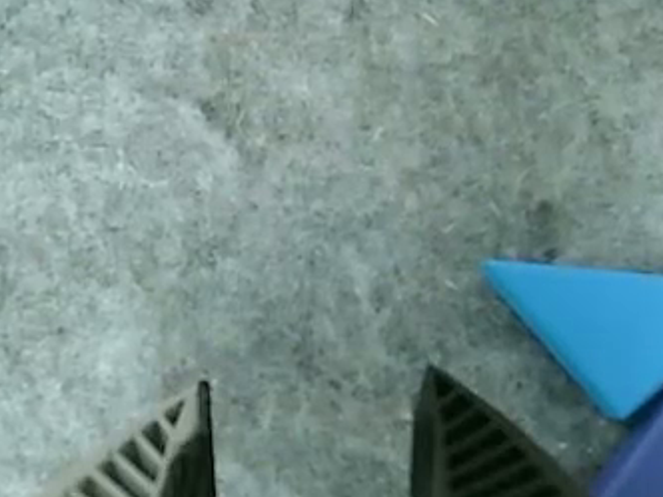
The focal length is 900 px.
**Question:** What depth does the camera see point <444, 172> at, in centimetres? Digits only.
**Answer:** 16.4

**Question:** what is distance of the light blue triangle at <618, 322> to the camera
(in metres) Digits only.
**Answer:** 0.150

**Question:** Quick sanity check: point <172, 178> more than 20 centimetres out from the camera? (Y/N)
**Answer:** N

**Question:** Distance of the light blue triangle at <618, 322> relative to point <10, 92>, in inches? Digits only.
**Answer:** 4.5

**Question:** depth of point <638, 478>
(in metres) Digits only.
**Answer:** 0.144

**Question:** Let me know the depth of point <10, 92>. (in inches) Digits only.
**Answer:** 6.4

